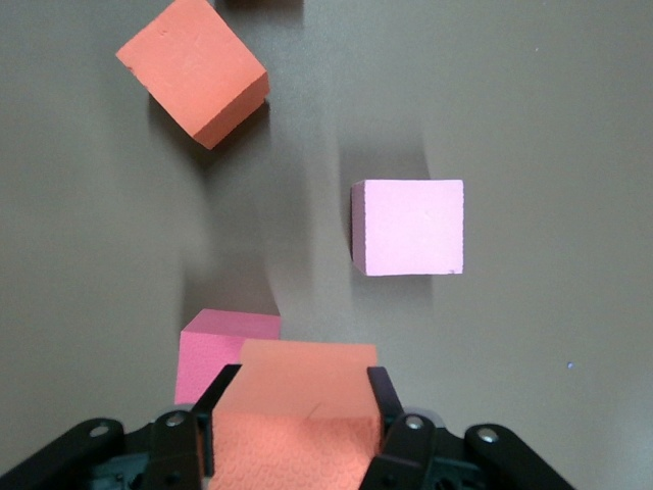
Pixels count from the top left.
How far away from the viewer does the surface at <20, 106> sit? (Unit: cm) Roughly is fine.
~27 centimeters

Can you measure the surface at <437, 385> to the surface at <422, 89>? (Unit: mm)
~234 millimeters

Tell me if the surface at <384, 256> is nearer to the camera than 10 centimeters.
No

